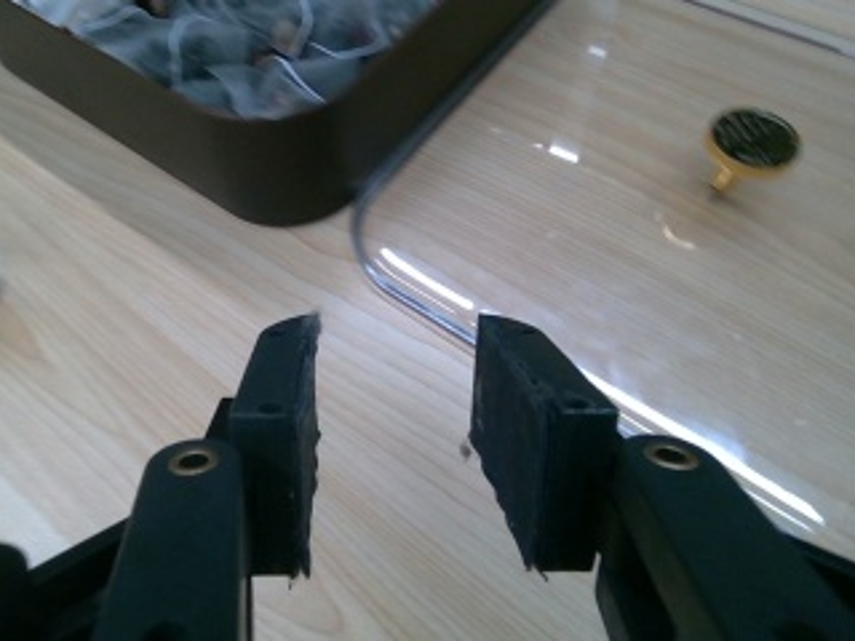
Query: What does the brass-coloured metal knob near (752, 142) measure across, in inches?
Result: 1.4 in
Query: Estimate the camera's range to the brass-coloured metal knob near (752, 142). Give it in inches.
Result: 9.1 in
